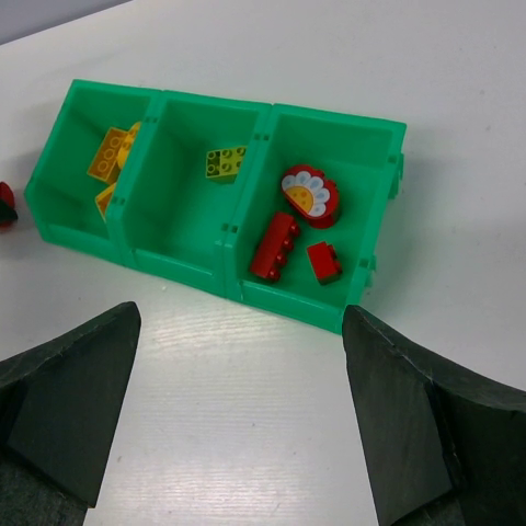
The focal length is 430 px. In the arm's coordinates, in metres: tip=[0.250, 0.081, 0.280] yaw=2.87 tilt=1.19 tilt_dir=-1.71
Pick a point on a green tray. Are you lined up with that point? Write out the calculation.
Green tray: at (187, 229)
Where the gripper would land, going straight down: (345, 361)
Offset right in the image ≈ -0.160 m
Offset up in the image ≈ 0.142 m
Image right, in the arm's axes = (cos(yaw), sin(yaw)) = (cos(2.87), sin(2.87)) = (-0.963, 0.268)
Image up, in the arm's axes = (-sin(yaw), cos(yaw)) = (-0.268, -0.963)
Move = offset right × image right + offset up × image up = -0.160 × (-0.963, 0.268) + 0.142 × (-0.268, -0.963) = (0.116, -0.180) m
New position = tip + move = (0.250, 0.081) + (0.116, -0.180) = (0.366, -0.099) m
Length of the move = √(0.116² + (-0.180)²) = 0.214 m
Lined up (within 0.02 m)? 0.214 ≥ 0.02, so no
